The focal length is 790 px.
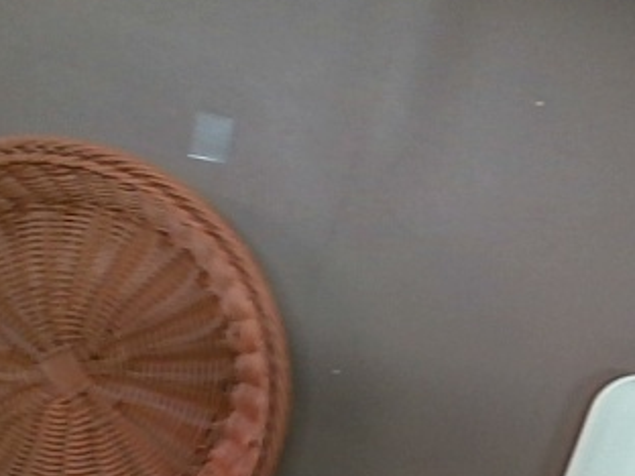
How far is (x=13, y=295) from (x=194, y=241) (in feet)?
0.43

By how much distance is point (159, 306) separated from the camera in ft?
1.72

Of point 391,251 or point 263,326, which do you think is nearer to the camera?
point 263,326

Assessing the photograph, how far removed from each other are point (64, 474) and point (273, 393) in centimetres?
16.7

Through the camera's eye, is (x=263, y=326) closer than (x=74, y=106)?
Yes

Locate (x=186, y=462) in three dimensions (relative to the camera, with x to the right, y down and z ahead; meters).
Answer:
(-0.089, 0.153, 0.523)

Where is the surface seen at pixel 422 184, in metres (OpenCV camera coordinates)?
(0.070, -0.035, 0.536)

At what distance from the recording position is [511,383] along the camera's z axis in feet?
1.76

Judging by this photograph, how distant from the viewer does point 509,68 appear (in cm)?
53.6

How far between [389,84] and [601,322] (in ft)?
0.71

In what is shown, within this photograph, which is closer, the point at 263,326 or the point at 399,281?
the point at 263,326

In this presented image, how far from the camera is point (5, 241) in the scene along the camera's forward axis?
1.715 ft

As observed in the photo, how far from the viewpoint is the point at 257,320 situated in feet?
1.57

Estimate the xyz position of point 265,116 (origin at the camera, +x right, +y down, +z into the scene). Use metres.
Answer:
(-0.034, -0.078, 0.536)

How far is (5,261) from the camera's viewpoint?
20.62 inches

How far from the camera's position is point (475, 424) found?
0.54 m

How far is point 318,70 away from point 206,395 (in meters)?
0.23

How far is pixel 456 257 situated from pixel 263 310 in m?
0.14

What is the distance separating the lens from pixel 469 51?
0.54 m

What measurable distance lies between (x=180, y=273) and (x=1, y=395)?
5.83 inches

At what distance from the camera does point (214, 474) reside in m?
0.51
